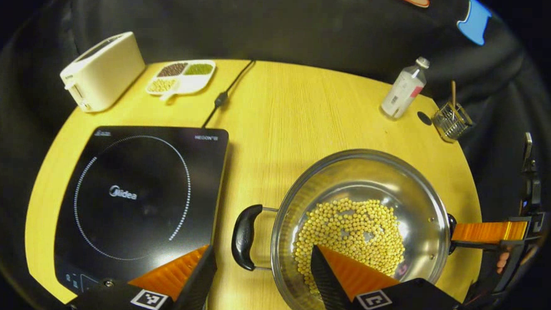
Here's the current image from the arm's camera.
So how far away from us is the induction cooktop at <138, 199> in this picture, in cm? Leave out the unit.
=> 20.3
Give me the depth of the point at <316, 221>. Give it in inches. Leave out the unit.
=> 9.6
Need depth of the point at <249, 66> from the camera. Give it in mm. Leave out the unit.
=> 469
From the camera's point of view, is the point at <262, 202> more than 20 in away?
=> No
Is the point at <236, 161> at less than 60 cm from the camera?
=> Yes
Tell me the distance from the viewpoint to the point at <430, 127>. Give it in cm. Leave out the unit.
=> 41.4
